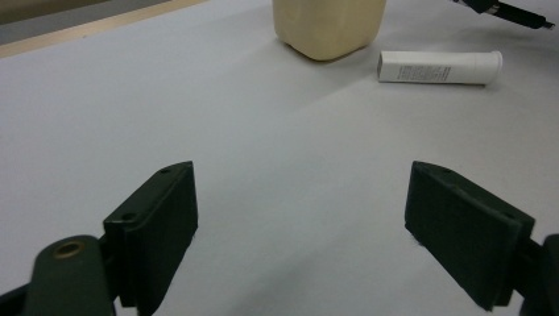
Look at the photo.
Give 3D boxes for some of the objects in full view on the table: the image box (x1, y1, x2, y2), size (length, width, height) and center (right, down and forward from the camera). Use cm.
- black plastic object: [405, 162, 535, 311], [4.7, 1.1, 7.6], [5.8, 3.5, 10.7] cm

